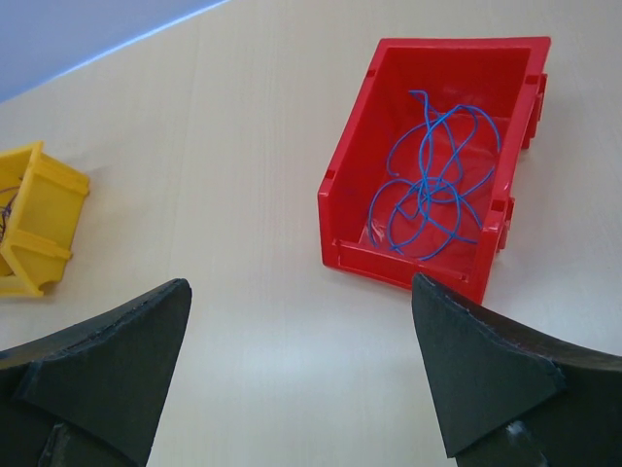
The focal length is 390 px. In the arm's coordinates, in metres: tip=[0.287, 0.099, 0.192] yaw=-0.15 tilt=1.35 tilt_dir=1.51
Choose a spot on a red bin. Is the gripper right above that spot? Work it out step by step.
Red bin: pixel (350, 208)
Where the gripper would land: (396, 351)
Gap right in the picture ≈ -0.015 m
Gap up in the picture ≈ 0.104 m
Picture right, in the arm's axes = (cos(yaw), sin(yaw)) = (cos(-0.15), sin(-0.15)) = (0.989, -0.149)
Picture up, in the arm's axes = (-sin(yaw), cos(yaw)) = (0.149, 0.989)
Move = gap right × picture right + gap up × picture up = -0.015 × (0.989, -0.149) + 0.104 × (0.149, 0.989) = (0.001, 0.105) m
New position = tip + move = (0.287, 0.099) + (0.001, 0.105) = (0.288, 0.204) m
Distance to move = √(0.001² + 0.105²) = 0.105 m
Lined up (within 0.02 m)? 0.105 ≥ 0.02, so no
